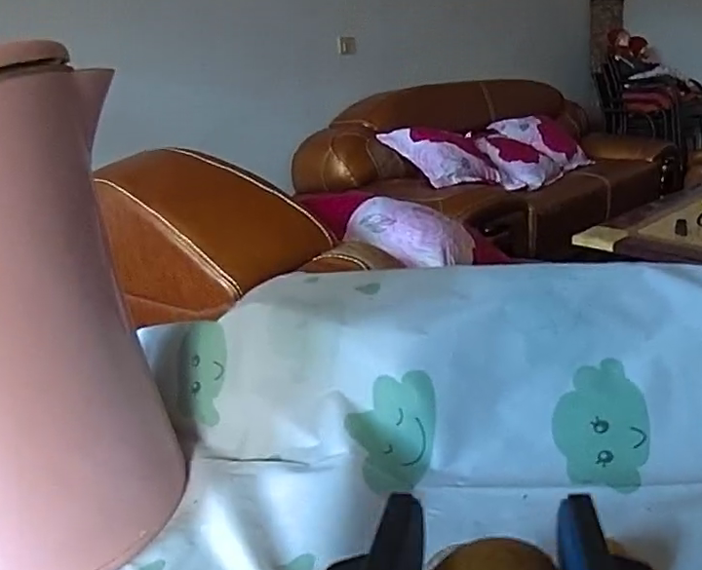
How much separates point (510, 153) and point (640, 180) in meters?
0.83

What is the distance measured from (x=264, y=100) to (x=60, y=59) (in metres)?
2.42

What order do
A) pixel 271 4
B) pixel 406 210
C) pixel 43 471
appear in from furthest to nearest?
1. pixel 271 4
2. pixel 406 210
3. pixel 43 471

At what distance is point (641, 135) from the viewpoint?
3635 millimetres

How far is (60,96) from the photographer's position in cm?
21.0

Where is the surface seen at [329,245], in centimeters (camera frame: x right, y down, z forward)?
(-4.4, -7.7, 115.7)

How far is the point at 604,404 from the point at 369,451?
0.354 feet

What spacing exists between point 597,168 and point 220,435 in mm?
3005

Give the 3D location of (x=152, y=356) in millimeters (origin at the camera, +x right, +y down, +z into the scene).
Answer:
(-118, 38, 337)

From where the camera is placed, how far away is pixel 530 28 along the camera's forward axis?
11.728 ft

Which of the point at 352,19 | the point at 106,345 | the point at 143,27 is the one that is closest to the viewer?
the point at 106,345

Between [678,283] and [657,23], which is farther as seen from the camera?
[657,23]

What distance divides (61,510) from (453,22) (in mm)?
3400

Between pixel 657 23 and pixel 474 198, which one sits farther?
pixel 657 23

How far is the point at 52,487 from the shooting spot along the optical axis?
0.21 metres

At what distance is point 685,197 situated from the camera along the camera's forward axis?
1932 mm

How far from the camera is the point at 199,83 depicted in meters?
2.30

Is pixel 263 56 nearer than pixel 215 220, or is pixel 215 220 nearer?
pixel 215 220

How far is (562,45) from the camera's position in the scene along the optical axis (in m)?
3.83

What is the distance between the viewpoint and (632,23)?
3.91 metres

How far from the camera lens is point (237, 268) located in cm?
104.8

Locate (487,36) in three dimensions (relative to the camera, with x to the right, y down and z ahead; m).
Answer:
(0.747, -1.526, 3.339)

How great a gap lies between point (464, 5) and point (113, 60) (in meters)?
2.04
